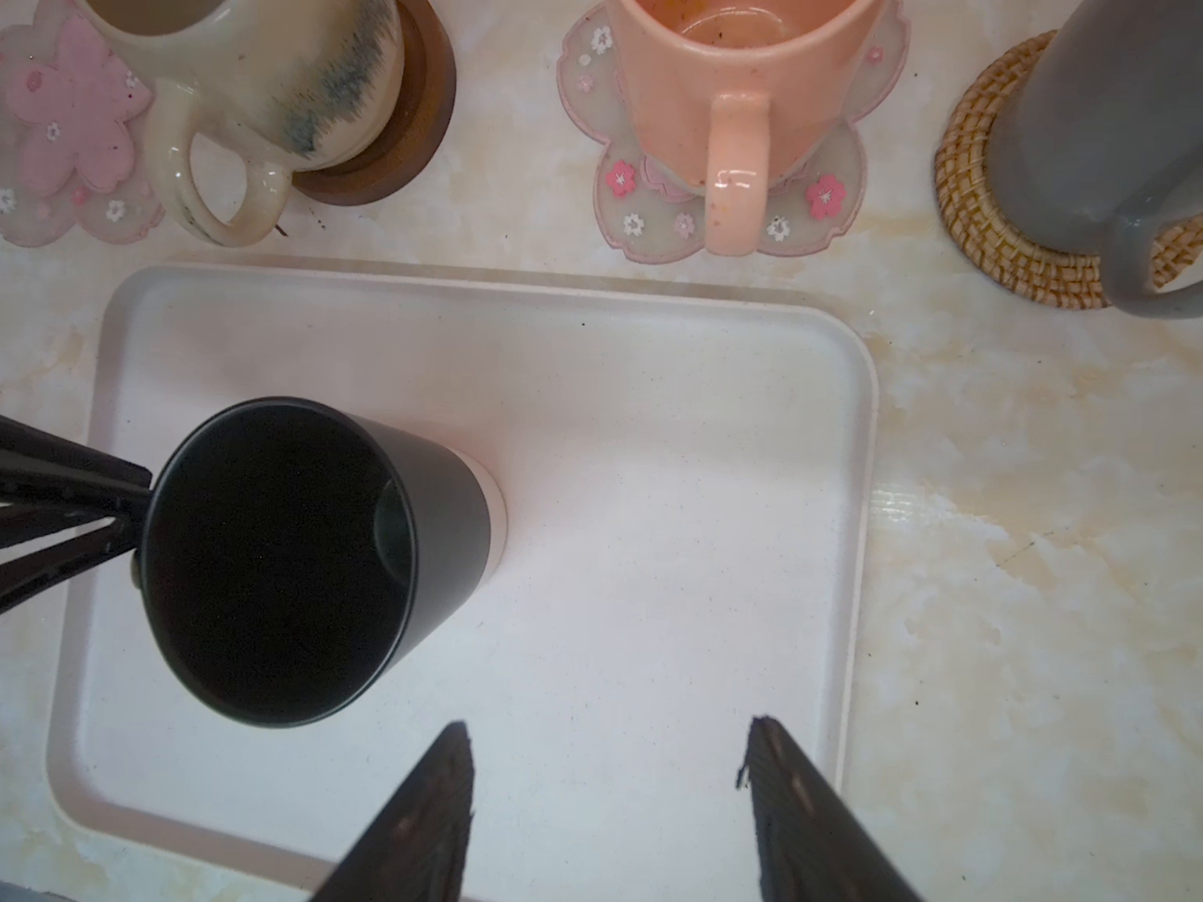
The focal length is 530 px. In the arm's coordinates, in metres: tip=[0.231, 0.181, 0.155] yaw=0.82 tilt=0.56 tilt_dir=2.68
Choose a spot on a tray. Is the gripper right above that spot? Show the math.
Tray: at (666, 426)
Going straight down, the gripper lands at: (658, 594)
Error right in the picture ≈ 0.005 m
Error up in the picture ≈ 0.069 m
Picture right, in the arm's axes = (cos(yaw), sin(yaw)) = (cos(0.82), sin(0.82)) = (0.682, 0.731)
Picture up, in the arm's axes = (-sin(yaw), cos(yaw)) = (-0.731, 0.682)
Move = error right × picture right + error up × picture up = 0.005 × (0.682, 0.731) + 0.069 × (-0.731, 0.682) = (-0.047, 0.051) m
Target = tip + move = (0.231, 0.181) + (-0.047, 0.051) = (0.184, 0.232) m
Distance to move = √((-0.047)² + 0.051²) = 0.069 m
Lined up (within 0.02 m)? 0.069 ≥ 0.02, so no
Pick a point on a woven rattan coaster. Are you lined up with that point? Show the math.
Woven rattan coaster: at (1048, 276)
Going straight down, the gripper lands at: (658, 594)
Error right in the picture ≈ 0.158 m
Error up in the picture ≈ 0.123 m
Picture right, in the arm's axes = (cos(yaw), sin(yaw)) = (cos(0.82), sin(0.82)) = (0.682, 0.731)
Picture up, in the arm's axes = (-sin(yaw), cos(yaw)) = (-0.731, 0.682)
Move = error right × picture right + error up × picture up = 0.158 × (0.682, 0.731) + 0.123 × (-0.731, 0.682) = (0.018, 0.199) m
Target = tip + move = (0.231, 0.181) + (0.018, 0.199) = (0.249, 0.380) m
Distance to move = √(0.018² + 0.199²) = 0.200 m
Lined up (within 0.02 m)? 0.200 ≥ 0.02, so no
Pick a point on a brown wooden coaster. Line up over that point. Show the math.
Brown wooden coaster: at (394, 158)
Going straight down, the gripper lands at: (658, 594)
Error right in the picture ≈ -0.123 m
Error up in the picture ≈ 0.190 m
Picture right, in the arm's axes = (cos(yaw), sin(yaw)) = (cos(0.82), sin(0.82)) = (0.682, 0.731)
Picture up, in the arm's axes = (-sin(yaw), cos(yaw)) = (-0.731, 0.682)
Move = error right × picture right + error up × picture up = -0.123 × (0.682, 0.731) + 0.190 × (-0.731, 0.682) = (-0.223, 0.040) m
Target = tip + move = (0.231, 0.181) + (-0.223, 0.040) = (0.008, 0.221) m
Distance to move = √((-0.223)² + 0.040²) = 0.227 m
Lined up already (within 0.02 m)? 0.227 ≥ 0.02, so no
